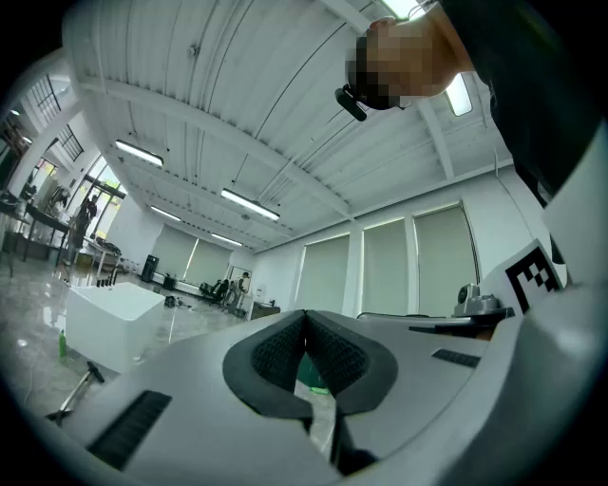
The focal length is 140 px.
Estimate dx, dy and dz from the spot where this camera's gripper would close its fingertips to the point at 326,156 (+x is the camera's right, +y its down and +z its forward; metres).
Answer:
(0.296, -1.211, 1.650)

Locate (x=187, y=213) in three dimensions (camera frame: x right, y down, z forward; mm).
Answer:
(-3954, -983, 4086)

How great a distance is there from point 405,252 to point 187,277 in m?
6.46

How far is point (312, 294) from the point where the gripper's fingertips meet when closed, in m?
3.23

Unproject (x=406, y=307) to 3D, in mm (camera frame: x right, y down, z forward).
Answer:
(1427, 913, 1661)

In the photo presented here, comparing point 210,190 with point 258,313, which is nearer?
point 210,190

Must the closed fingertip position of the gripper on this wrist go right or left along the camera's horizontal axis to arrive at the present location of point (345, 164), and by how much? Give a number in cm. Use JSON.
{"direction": "right", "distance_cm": 57.1}

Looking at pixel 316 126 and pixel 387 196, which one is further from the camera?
pixel 387 196

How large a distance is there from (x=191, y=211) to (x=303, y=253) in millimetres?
4035

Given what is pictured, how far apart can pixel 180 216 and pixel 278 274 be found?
12.736 feet

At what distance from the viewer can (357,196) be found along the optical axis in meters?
2.37

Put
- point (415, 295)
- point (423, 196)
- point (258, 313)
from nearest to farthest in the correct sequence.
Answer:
point (415, 295) < point (423, 196) < point (258, 313)

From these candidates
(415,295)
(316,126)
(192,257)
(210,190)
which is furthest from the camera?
(192,257)

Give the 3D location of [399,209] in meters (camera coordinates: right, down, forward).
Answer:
(1.606, -0.548, 2.130)

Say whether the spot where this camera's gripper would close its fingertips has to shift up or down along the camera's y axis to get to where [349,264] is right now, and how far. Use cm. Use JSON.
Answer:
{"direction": "down", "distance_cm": 35.5}

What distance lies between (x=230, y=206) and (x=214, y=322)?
9.821 ft

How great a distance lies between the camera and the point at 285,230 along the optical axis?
13.211 ft

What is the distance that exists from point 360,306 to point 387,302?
0.45 meters

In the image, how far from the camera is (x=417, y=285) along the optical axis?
5.334ft

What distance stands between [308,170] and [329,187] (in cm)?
47.2

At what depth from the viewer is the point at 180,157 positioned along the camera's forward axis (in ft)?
6.43

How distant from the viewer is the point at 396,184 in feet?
6.25

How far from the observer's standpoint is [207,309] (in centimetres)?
393.9

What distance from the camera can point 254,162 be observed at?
2.04 metres

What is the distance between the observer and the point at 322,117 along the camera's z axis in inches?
50.21

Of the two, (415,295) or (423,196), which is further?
(423,196)

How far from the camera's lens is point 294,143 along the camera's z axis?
5.464ft
